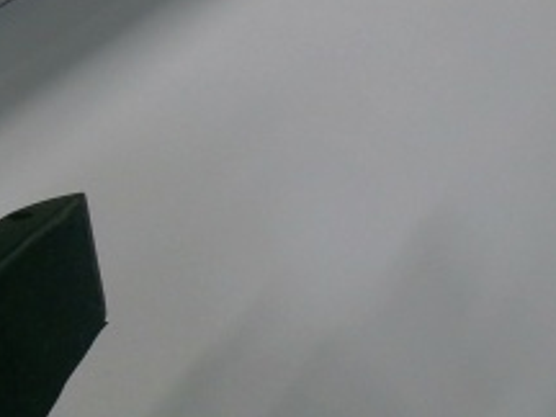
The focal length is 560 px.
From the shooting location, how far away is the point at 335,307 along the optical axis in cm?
14.3

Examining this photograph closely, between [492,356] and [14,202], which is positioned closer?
[492,356]

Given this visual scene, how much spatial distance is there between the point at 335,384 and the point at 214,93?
0.10 meters

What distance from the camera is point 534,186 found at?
0.16 metres

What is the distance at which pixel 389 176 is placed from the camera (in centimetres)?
16.4

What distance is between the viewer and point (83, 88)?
183mm

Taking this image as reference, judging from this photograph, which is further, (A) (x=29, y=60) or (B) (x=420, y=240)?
(A) (x=29, y=60)

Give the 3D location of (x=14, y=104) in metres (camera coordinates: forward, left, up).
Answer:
(0.180, 0.082, 0.032)

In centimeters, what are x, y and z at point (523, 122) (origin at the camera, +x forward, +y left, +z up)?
(17.5, -7.9, 2.8)

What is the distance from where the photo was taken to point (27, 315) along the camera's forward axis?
8.2 centimetres

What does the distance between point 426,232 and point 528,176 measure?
3.9 centimetres

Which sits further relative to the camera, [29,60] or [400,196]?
[29,60]

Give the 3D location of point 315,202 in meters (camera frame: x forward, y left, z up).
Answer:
(0.160, -0.011, 0.002)

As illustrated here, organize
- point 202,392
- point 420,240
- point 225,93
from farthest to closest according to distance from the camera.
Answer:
point 225,93, point 420,240, point 202,392

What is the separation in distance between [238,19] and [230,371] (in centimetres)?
12.4

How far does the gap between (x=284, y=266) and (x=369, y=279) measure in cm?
2.3

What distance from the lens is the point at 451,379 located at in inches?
5.21

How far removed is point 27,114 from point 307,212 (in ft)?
0.30

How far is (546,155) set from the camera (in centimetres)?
16.8

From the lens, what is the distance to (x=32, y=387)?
8.3 cm

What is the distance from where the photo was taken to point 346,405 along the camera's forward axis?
5.10 inches

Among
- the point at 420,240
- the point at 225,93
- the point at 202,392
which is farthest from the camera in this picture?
the point at 225,93
